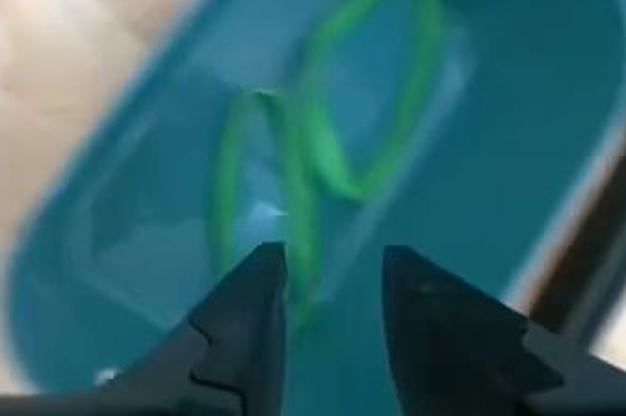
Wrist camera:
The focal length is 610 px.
What is the forward (approach-axis) distance from the jaw tips to the teal basket at column 556, row 108, in inches? 2.8 in
how far to strafe and how far to raise or lower to aim at the teal basket at column 556, row 108
Report lengths in inches. 2.6 in to the right / 0.4 in up
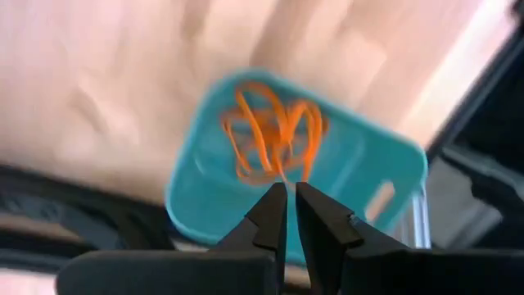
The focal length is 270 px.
What is the forward (approach-axis) distance from the jaw tips to the teal basket at column 359, row 177, in inches? 4.1 in
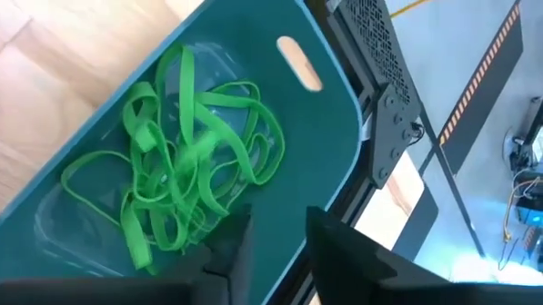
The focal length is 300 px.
What is the forward (approach-axis) distance from the jaw tips to the teal basket at column 326, row 118, in inches? 2.4 in
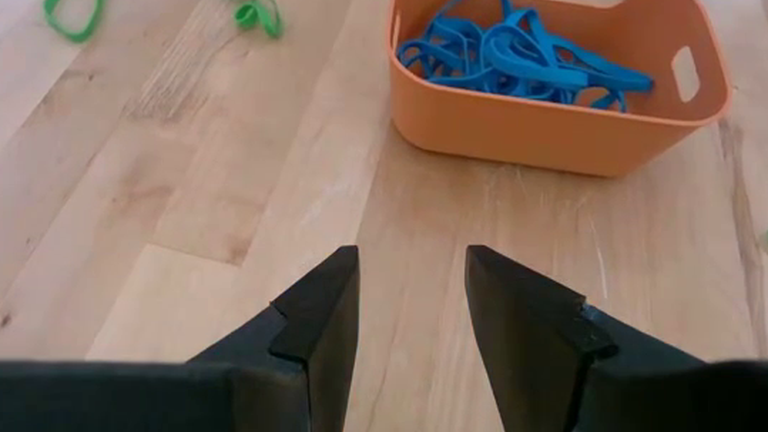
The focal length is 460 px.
What is the forward (approach-axis) distance from the jaw tips to the orange basket at column 554, row 133, in inches? 4.3 in
